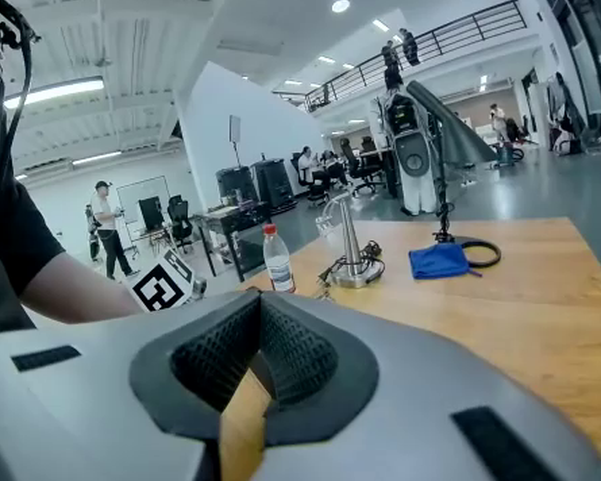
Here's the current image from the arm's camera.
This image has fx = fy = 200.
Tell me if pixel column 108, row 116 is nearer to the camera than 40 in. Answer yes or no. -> no
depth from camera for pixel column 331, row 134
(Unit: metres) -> It's roughly 4.505 m from the lens.
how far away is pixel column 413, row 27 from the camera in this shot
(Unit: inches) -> Depth: 123.3 in.
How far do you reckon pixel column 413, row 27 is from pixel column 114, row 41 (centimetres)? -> About 622.3 cm, straight-line.
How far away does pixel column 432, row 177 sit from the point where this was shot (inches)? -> Close to 75.4 in.
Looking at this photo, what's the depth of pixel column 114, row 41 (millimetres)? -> Around 871 mm.
